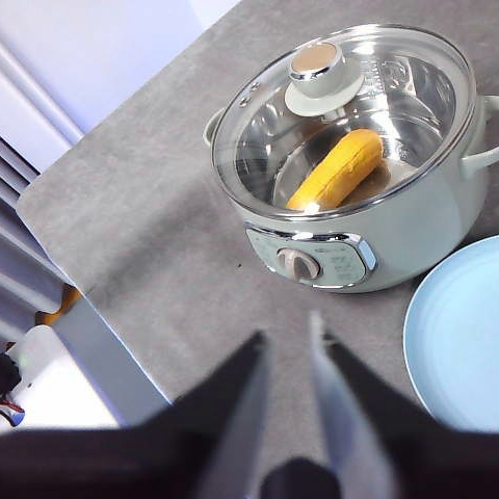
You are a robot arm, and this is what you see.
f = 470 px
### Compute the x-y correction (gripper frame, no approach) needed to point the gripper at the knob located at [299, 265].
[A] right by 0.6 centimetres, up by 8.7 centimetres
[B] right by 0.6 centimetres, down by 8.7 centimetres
B

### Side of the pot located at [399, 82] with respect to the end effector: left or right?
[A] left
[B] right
B

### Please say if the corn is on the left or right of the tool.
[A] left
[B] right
B

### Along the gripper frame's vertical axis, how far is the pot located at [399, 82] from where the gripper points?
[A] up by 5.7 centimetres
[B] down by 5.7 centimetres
A

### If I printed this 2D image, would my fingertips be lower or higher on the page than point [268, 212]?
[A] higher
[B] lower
B

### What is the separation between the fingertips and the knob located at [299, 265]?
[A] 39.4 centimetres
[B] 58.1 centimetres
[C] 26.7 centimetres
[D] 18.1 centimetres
C

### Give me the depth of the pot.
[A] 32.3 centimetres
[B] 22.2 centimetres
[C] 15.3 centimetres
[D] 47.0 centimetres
D

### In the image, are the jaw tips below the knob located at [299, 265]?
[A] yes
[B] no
A

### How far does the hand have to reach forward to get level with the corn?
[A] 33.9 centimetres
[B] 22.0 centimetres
A

